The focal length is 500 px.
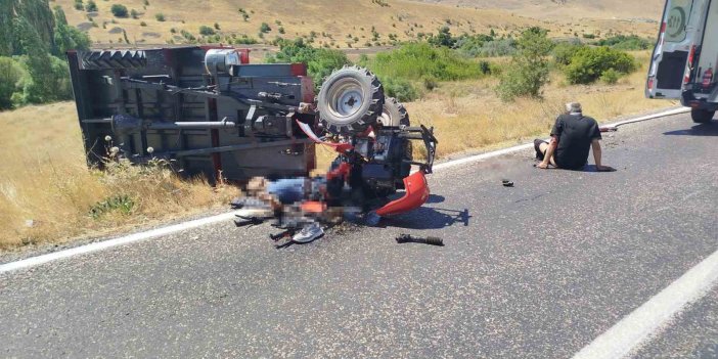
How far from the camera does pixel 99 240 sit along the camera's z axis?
4605 millimetres

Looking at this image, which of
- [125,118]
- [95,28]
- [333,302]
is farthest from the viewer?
[95,28]

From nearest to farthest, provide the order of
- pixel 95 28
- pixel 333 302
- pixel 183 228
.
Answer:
pixel 333 302 → pixel 183 228 → pixel 95 28

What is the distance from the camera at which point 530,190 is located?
6.35 m

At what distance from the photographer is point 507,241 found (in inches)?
181

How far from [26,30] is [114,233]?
120 feet

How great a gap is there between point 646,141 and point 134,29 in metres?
83.1

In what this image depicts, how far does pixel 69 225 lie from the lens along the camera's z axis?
490 cm

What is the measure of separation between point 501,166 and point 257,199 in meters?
4.23

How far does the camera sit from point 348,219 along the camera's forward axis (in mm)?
5168

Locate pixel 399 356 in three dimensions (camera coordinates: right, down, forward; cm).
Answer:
(23, 102, 290)

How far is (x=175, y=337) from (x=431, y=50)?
29670mm

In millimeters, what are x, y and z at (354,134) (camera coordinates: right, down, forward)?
(-48, -474, 5309)

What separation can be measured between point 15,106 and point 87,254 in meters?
32.0

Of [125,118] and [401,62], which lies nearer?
[125,118]

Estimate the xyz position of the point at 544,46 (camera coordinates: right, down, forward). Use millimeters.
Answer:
(6575, -4709, 17859)

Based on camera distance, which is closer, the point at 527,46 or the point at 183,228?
the point at 183,228

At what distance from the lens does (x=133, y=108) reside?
660cm

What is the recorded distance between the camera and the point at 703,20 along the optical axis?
1038cm

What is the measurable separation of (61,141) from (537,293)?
1559 cm

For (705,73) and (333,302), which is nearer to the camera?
(333,302)

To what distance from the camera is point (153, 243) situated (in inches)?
177

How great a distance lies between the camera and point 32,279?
3.82 meters
